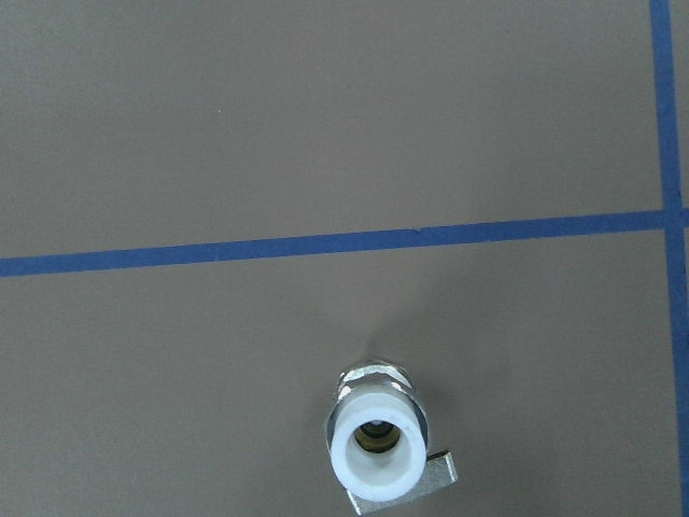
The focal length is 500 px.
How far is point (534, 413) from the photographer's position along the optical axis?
10.59 inches

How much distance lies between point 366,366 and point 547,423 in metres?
0.10

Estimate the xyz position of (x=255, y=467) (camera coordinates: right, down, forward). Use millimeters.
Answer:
(-49, 114, 276)

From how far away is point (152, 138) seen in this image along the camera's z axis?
0.27 meters

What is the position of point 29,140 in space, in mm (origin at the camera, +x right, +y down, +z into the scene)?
(-175, -67, 276)

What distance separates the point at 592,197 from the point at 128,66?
26.0 cm

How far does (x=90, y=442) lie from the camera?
27.9 centimetres

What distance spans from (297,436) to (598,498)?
0.544ft

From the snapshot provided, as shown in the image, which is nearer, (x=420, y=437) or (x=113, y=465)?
(x=420, y=437)

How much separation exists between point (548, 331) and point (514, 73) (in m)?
0.14

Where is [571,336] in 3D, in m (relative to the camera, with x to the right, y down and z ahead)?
(0.121, 0.041, 0.267)

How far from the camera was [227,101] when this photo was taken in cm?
27.1

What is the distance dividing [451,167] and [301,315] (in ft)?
0.37

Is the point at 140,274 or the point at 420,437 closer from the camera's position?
the point at 420,437

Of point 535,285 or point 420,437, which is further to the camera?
point 535,285

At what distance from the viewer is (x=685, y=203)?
0.26 meters

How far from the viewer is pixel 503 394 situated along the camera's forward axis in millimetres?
270

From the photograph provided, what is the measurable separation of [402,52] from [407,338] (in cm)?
15.4

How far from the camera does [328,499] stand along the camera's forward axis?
27.5cm

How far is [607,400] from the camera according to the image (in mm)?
268

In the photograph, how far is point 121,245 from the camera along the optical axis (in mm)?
276
